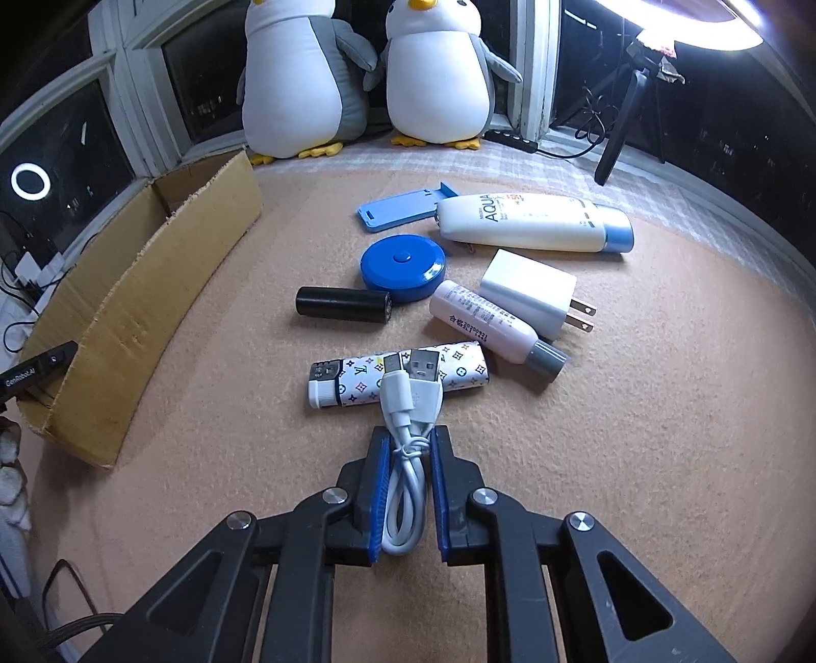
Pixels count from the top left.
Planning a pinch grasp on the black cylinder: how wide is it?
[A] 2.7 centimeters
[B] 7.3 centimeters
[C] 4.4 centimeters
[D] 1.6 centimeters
[D] 1.6 centimeters
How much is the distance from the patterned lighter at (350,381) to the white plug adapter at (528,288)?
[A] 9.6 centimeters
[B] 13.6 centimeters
[A] 9.6 centimeters
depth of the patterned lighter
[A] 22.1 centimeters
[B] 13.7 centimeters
[B] 13.7 centimeters
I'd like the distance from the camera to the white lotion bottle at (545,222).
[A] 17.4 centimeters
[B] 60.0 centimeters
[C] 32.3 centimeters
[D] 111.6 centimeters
[A] 17.4 centimeters
